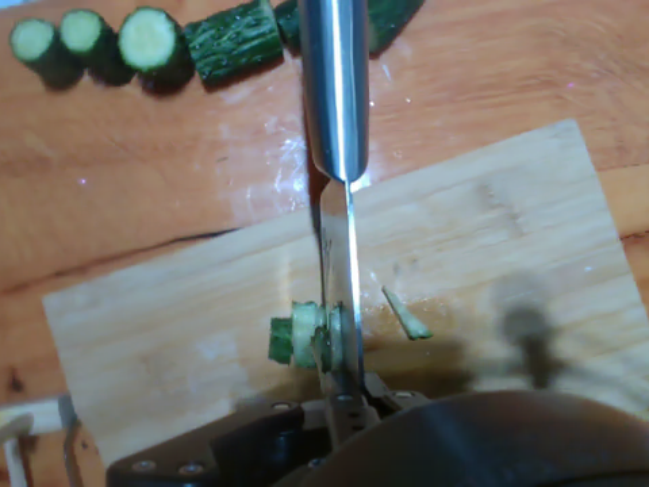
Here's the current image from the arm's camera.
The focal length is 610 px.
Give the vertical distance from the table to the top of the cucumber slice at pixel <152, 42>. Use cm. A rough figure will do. 5
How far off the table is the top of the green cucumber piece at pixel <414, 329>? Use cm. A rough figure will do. 2
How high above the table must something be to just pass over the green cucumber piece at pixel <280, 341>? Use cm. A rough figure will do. 2
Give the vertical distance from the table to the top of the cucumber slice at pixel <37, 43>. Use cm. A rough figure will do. 4
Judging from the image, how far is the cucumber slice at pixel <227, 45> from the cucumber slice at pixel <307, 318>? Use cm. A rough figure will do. 16
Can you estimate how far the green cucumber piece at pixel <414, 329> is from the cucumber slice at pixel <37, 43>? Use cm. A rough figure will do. 27
